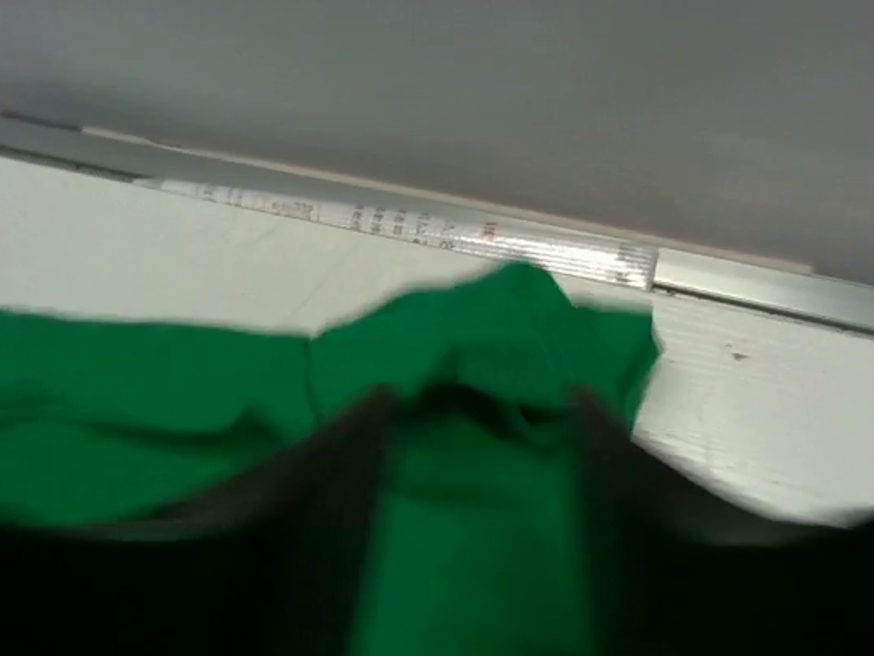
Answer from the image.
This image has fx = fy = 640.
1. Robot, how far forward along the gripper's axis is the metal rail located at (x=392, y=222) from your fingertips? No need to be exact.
I'd say 7 inches.
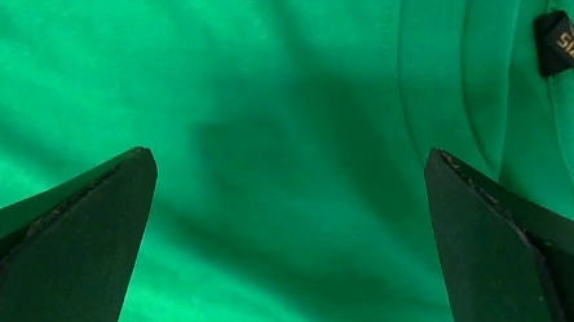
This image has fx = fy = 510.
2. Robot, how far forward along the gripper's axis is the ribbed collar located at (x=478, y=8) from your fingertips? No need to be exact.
I'd say 1 inch.
